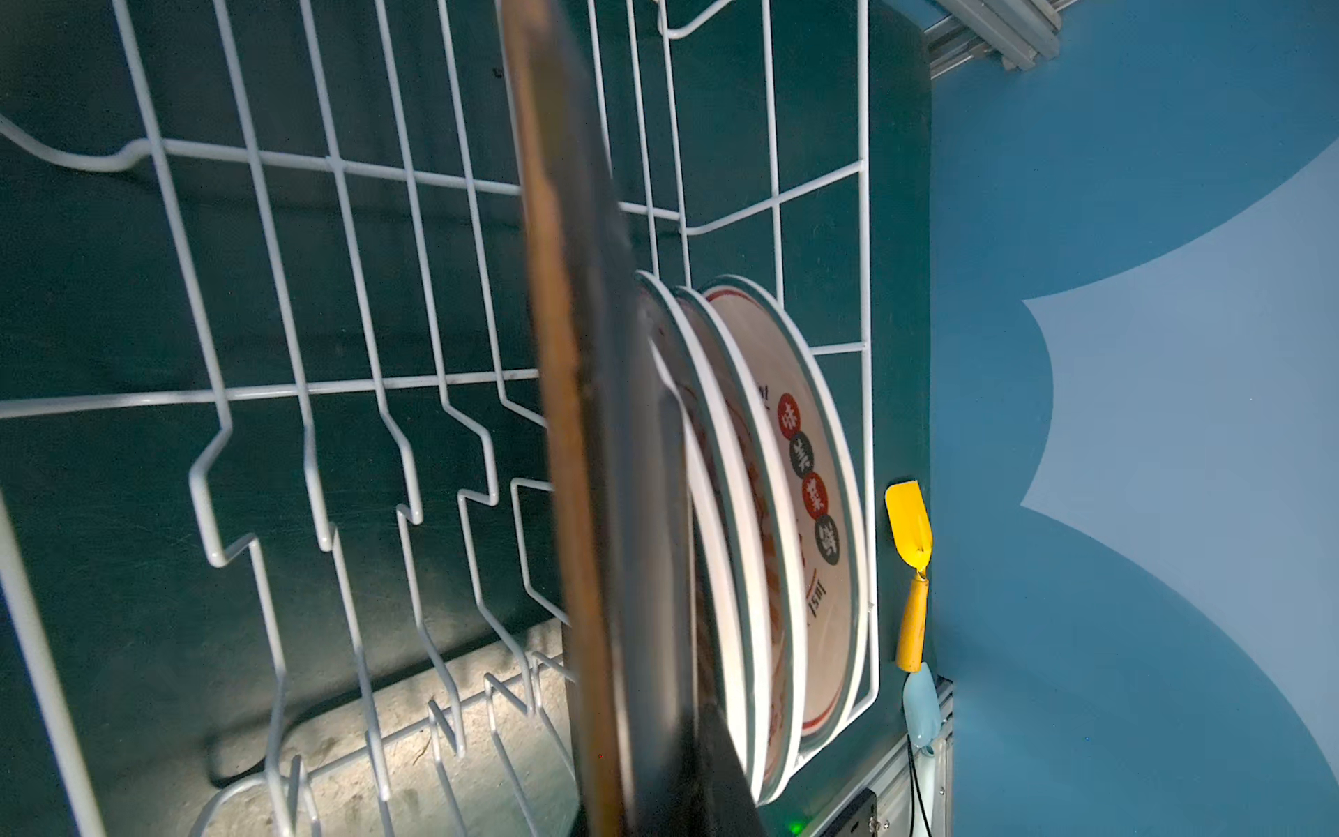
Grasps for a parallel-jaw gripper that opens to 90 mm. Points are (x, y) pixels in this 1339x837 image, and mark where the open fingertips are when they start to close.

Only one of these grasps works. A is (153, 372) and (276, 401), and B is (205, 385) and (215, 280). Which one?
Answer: A

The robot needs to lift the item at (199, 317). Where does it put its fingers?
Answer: [[163, 340], [256, 338]]

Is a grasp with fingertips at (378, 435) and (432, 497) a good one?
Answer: No

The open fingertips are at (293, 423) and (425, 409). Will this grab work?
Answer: No

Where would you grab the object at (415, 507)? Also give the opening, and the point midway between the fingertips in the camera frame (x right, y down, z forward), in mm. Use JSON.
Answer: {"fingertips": [[376, 475], [438, 460]], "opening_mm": 26, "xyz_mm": [-118, 1, 220]}

